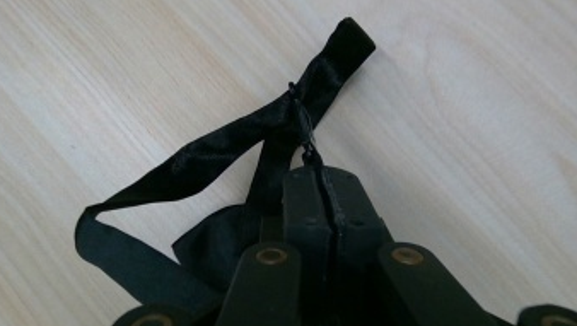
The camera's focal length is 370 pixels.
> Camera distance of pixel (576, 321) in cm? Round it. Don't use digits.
Six centimetres
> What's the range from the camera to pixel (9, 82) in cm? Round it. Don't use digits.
Seventeen centimetres
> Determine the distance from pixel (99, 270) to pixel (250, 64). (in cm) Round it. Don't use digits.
Eleven centimetres
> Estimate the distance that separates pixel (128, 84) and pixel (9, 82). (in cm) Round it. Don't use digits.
Six centimetres
